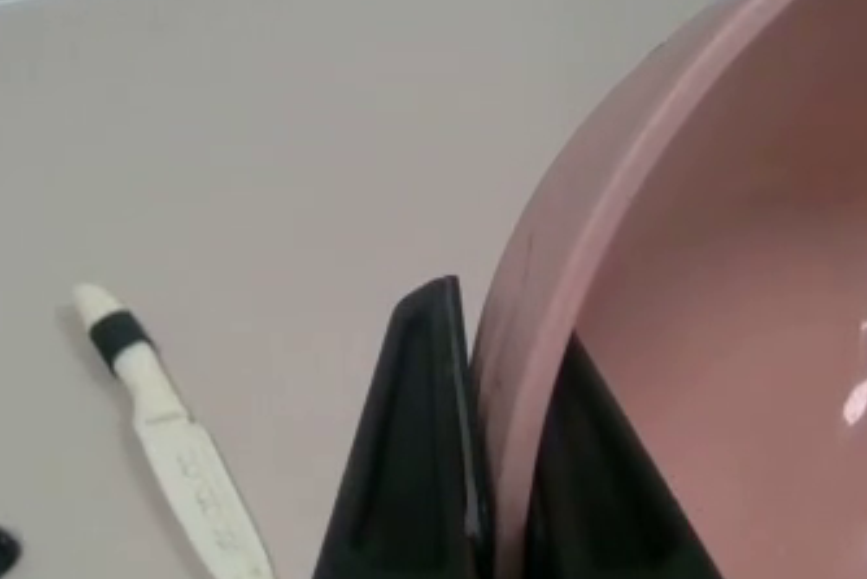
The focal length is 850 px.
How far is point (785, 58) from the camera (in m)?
0.112
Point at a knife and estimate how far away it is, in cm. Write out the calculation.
Position in the image: (185, 458)
Opposite edges: (154, 470), (212, 441)
Size in the image = sqrt((212 - 154)^2 + (470 - 441)^2) = 65 px
True size ≈ 2.6 cm
Distance = focal length * true size / size in the image = 850 * 2.6 / 65 = 34.0 cm
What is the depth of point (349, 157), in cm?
55.7
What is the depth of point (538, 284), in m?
0.086
